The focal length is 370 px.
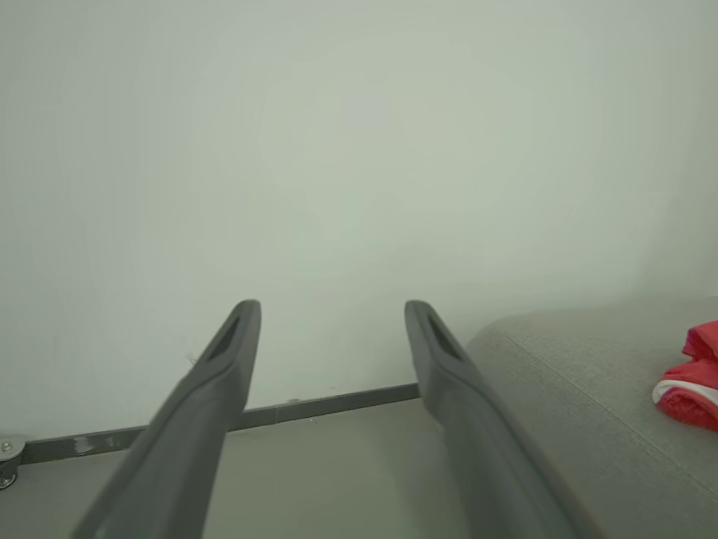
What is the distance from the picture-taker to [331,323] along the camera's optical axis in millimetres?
756

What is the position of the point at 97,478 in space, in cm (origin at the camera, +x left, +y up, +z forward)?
(46.9, -37.6, 60.0)

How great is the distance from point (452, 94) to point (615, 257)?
67.8 centimetres

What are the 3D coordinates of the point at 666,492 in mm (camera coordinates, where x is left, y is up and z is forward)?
(-313, -227, 359)

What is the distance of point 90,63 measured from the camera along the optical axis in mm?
459

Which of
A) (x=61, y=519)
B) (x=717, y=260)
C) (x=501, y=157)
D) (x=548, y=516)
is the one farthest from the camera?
(x=717, y=260)

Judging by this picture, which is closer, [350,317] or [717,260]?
[350,317]

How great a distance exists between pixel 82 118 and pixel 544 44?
76.8cm

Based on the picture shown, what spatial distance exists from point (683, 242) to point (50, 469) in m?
1.651

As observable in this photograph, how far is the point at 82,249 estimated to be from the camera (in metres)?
0.527

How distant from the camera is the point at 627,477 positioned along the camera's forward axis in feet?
1.278

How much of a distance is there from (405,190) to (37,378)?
722 mm

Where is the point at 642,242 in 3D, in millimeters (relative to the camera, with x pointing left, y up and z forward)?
(-767, 72, 1007)

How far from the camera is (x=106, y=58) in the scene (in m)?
0.464

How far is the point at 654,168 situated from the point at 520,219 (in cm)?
39.5

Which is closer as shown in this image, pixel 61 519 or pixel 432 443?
pixel 61 519

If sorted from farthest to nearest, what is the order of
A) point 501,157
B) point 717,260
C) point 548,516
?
point 717,260
point 501,157
point 548,516

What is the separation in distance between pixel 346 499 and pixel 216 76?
74.2 cm

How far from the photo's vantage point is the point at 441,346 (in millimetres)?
87

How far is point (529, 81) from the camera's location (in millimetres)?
701

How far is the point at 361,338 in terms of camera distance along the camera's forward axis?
2.629 feet

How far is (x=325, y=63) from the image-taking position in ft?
1.861

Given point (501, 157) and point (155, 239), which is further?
point (501, 157)
